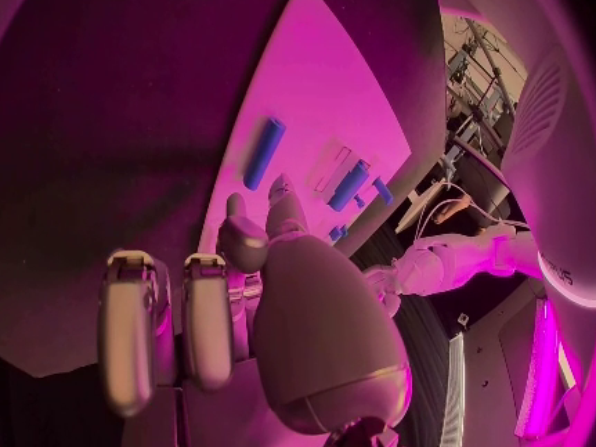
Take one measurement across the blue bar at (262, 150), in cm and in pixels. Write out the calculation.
Real size: about 4.8 cm
Edge pixels: (246, 186), (277, 120)
Size in pixels = sqrt((277 - 246)^2 + (186 - 120)^2) = 73 px
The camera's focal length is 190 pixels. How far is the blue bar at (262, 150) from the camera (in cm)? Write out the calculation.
Depth = focal length * real size / size in pixels = 190 * 4.8 / 73 = 12.5 cm
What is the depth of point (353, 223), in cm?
47.0
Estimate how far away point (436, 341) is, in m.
1.854
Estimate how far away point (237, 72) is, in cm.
9.4
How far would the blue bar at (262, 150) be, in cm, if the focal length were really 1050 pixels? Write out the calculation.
Depth = focal length * real size / size in pixels = 1050 * 4.8 / 73 = 69.0 cm
